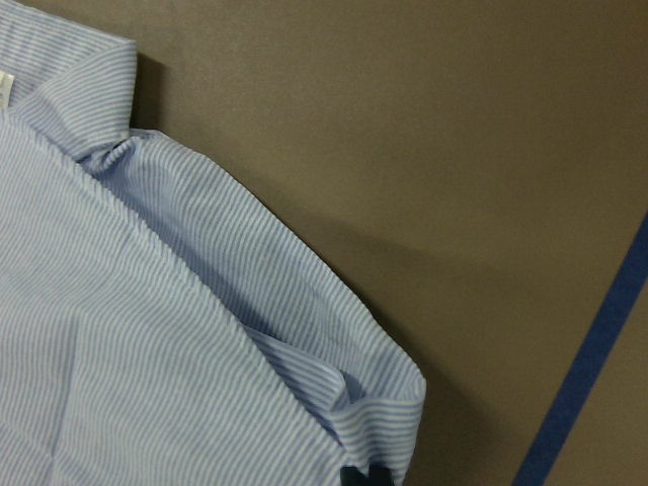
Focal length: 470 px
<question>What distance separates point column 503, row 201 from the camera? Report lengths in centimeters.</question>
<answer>~18.6cm.</answer>
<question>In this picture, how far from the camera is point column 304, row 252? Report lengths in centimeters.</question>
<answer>~19.8cm.</answer>
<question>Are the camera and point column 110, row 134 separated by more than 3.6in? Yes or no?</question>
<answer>Yes.</answer>
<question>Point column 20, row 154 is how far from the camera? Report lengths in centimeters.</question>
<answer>~22.3cm.</answer>
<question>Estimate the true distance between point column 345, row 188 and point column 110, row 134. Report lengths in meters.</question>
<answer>~0.111m.</answer>
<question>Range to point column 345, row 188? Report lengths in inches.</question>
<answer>~8.0in.</answer>
